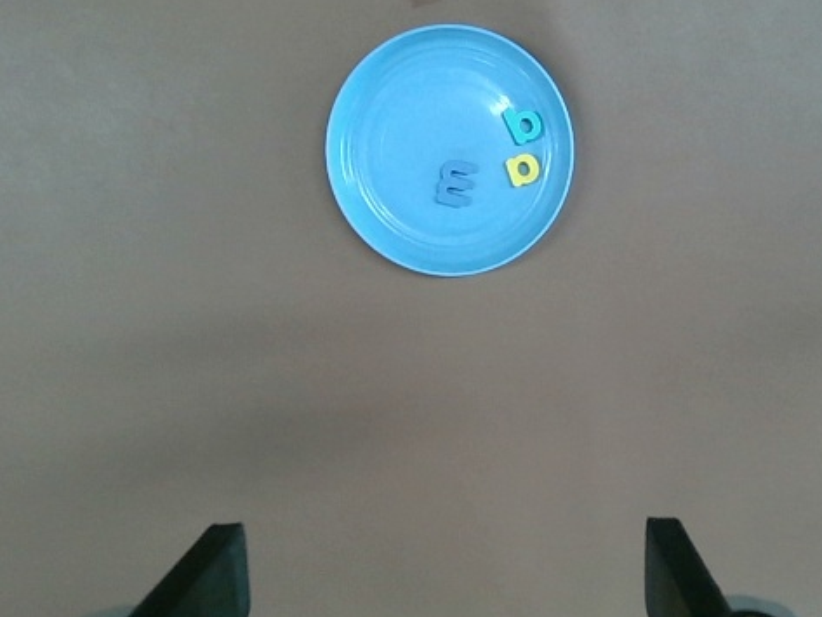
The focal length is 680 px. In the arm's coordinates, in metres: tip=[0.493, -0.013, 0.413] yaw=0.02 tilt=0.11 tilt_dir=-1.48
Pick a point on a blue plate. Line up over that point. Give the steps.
Blue plate: pixel (393, 117)
Where the gripper would land: (475, 258)
Gap right in the picture ≈ -0.064 m
Gap up in the picture ≈ 0.116 m
Picture right, in the arm's axes = (cos(yaw), sin(yaw)) = (cos(0.02), sin(0.02)) = (1.000, 0.020)
Picture up, in the arm's axes = (-sin(yaw), cos(yaw)) = (-0.020, 1.000)
Move = gap right × picture right + gap up × picture up = -0.064 × (1.000, 0.020) + 0.116 × (-0.020, 1.000) = (-0.066, 0.115) m
Target = tip + move = (0.493, -0.013) + (-0.066, 0.115) = (0.427, 0.102) m
Length of the move = √((-0.066)² + 0.115²) = 0.133 m
Lined up before the move (within 0.02 m)? 0.133 ≥ 0.02, so no
